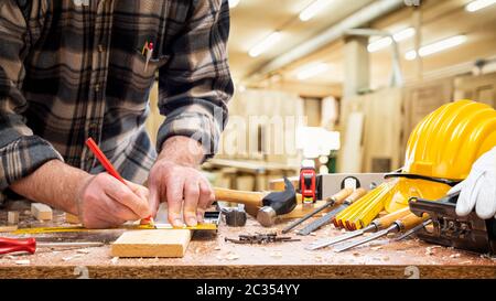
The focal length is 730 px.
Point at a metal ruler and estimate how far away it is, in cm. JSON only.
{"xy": [204, 225], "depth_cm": 103.9}
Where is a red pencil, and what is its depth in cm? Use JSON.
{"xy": [108, 167], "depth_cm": 105.1}
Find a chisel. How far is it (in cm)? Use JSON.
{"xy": [360, 232], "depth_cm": 103.0}
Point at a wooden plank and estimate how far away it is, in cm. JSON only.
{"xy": [152, 244], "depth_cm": 90.1}
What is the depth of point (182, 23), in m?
1.38
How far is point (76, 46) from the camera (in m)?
1.30
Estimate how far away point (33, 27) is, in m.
1.22
